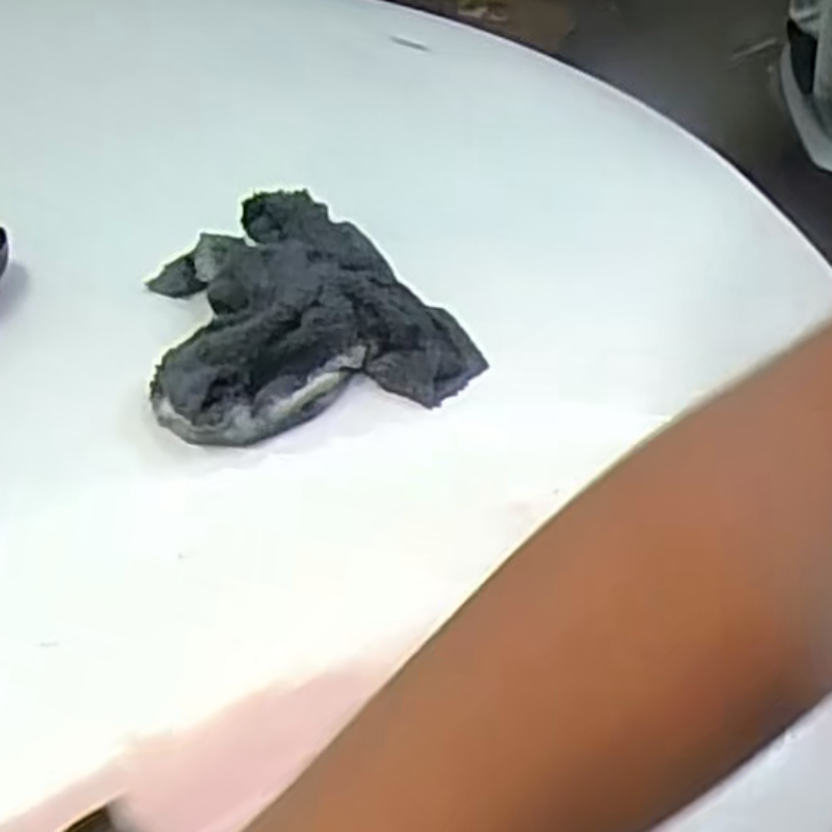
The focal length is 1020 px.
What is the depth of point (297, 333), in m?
0.502
